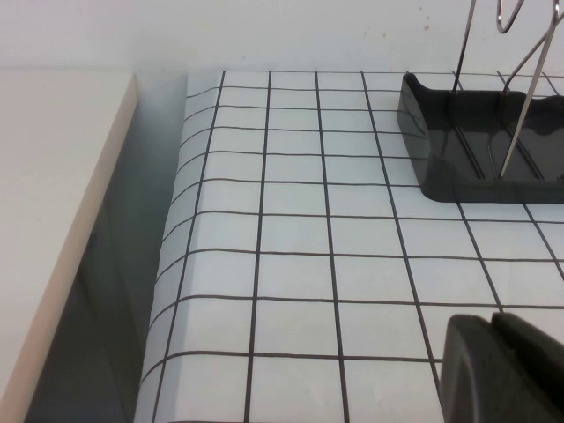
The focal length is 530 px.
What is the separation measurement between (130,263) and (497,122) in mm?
497

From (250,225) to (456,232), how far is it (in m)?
0.148

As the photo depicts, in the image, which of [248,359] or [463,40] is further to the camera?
[463,40]

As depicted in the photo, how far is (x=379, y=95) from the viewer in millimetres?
539

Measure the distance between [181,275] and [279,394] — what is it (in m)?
0.110

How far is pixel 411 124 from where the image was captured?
0.458m

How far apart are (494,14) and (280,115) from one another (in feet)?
0.806

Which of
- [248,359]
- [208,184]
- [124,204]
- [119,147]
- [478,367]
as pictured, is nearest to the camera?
[478,367]

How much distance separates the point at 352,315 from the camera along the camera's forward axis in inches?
12.71

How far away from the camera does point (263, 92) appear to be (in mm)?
538

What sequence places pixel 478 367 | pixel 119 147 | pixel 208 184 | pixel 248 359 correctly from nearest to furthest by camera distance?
pixel 478 367 < pixel 248 359 < pixel 208 184 < pixel 119 147

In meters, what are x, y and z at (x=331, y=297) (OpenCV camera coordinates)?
(0.033, 0.049, 0.333)

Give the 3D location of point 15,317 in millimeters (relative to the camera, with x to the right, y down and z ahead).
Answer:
(-155, 58, 317)

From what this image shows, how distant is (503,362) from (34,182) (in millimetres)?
402

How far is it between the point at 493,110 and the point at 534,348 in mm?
471

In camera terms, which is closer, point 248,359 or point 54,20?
point 248,359

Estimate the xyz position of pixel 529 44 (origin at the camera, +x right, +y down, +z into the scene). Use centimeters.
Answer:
(26.3, -18.3, 56.4)

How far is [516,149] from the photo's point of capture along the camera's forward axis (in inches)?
18.66

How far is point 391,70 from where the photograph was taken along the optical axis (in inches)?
22.80

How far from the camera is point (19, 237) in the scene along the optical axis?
1.212ft

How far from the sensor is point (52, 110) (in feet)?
1.647

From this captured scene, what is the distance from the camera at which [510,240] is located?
1.240 ft
